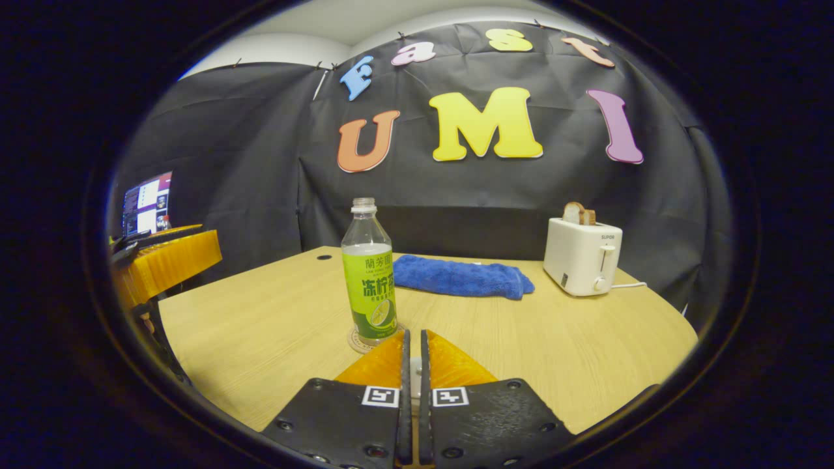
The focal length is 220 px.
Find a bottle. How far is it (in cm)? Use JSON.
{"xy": [366, 243], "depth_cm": 22.4}
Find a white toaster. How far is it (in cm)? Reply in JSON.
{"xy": [583, 245], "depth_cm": 30.9}
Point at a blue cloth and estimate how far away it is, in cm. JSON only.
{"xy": [447, 277], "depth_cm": 47.1}
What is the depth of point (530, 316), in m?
0.30
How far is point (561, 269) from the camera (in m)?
0.40
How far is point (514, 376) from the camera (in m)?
0.18
